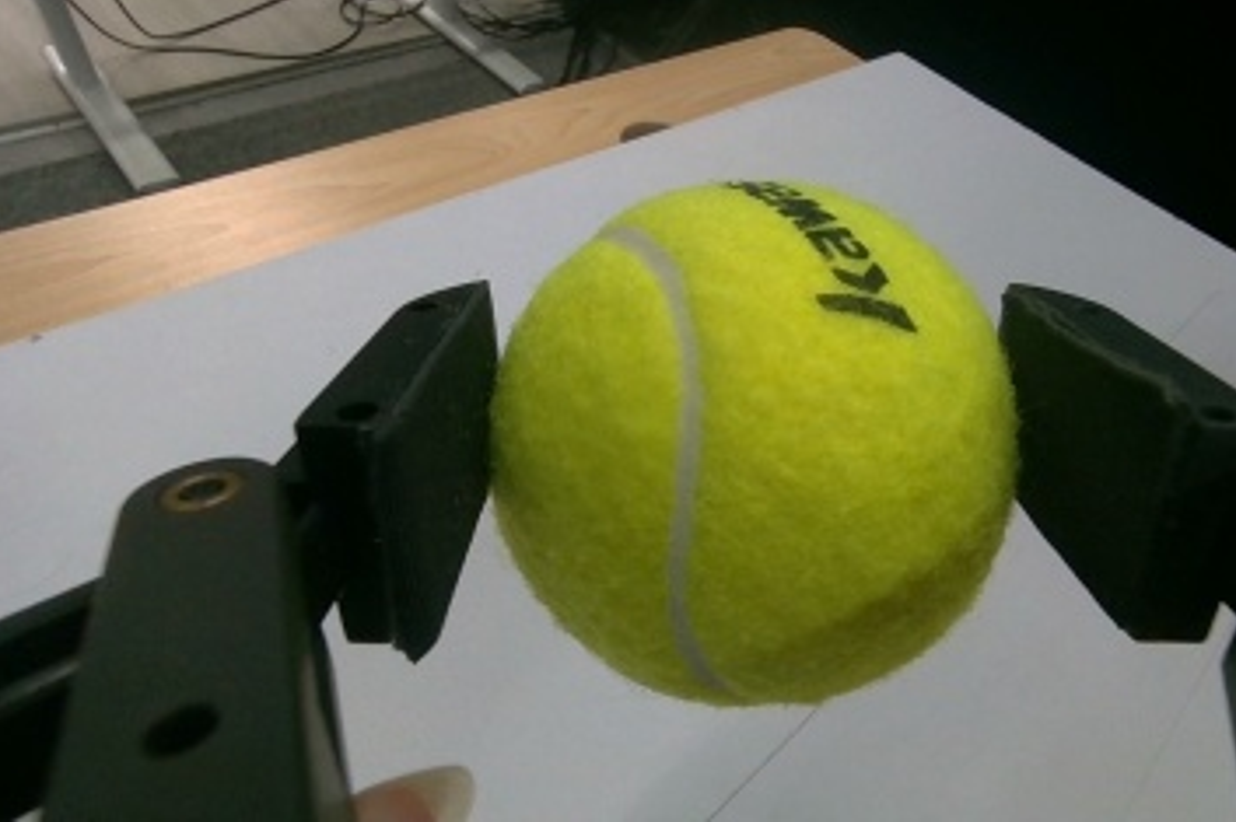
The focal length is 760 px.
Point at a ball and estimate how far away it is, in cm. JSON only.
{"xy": [751, 442], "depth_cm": 6.5}
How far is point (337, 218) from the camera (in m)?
0.409
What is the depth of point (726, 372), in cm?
6.6
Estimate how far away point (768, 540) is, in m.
0.067
